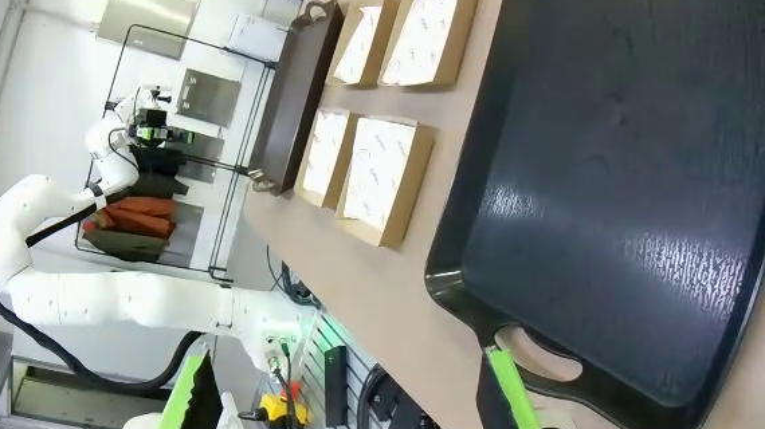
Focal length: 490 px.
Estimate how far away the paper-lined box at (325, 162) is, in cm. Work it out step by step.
Real size ~ 14.9 cm
Endpoints: (314, 204), (340, 110)
Size in the image = sqrt((340 - 314)**2 + (204 - 110)**2) = 98 px
Distance = focal length * real size / size in the image = 490 * 14.9 / 98 = 74.5 cm
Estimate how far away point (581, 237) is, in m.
0.322
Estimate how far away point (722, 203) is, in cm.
22.6
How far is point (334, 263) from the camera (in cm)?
67.6
